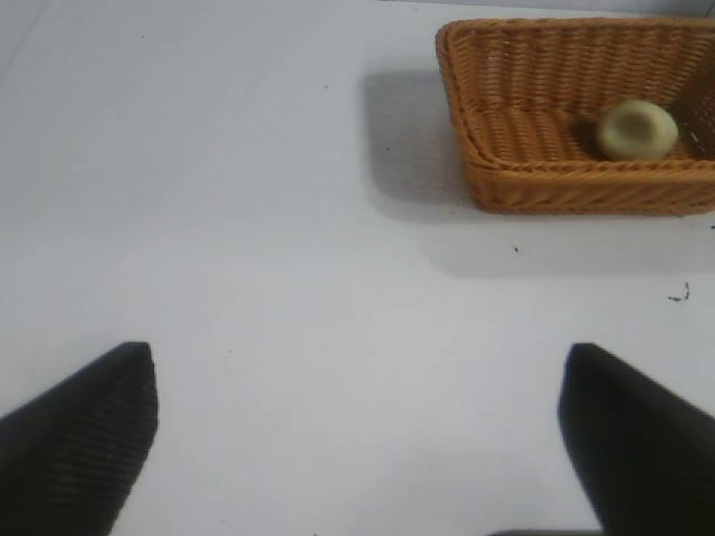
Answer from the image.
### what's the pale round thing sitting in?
it's sitting in a brown woven basket.

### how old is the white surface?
can't tell from the photo

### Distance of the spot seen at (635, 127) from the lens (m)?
0.442 m

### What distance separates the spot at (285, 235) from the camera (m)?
0.417 m

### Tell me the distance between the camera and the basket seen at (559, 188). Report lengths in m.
0.386 m

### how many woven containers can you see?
there's just one.

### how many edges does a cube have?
twelve edges

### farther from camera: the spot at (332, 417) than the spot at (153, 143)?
no

